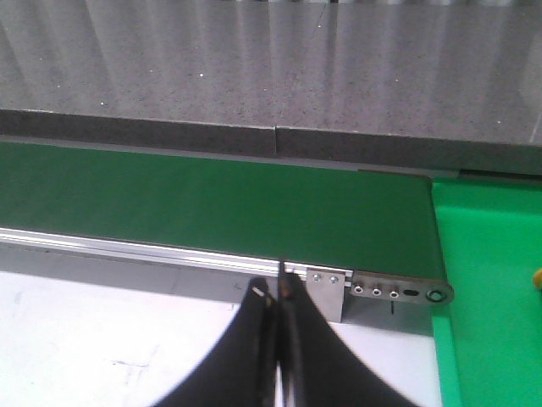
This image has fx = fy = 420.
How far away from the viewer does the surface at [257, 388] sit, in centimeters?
About 6.6 cm.
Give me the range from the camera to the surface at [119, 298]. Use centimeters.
About 42.7 cm.
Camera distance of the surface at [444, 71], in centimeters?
About 63.4 cm.
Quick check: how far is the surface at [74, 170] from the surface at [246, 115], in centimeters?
About 21.5 cm.
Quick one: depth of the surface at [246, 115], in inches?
About 21.1 in.
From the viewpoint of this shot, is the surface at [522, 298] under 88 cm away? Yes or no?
Yes.
